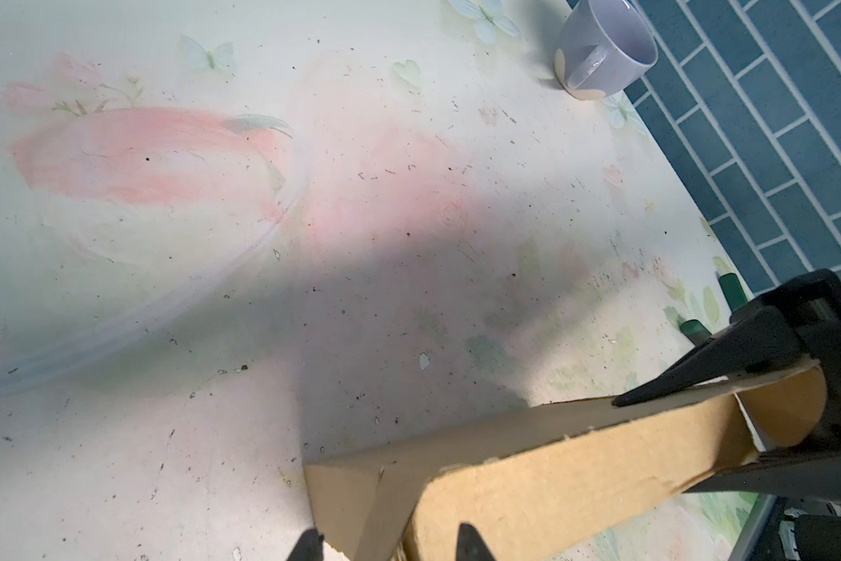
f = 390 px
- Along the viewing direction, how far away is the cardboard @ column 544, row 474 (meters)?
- Approximately 0.15 meters.
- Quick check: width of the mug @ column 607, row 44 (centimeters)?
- About 13 centimeters.
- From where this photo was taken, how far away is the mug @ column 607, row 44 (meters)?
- Roughly 0.46 meters.
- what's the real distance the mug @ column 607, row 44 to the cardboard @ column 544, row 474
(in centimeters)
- It's about 51 centimeters.
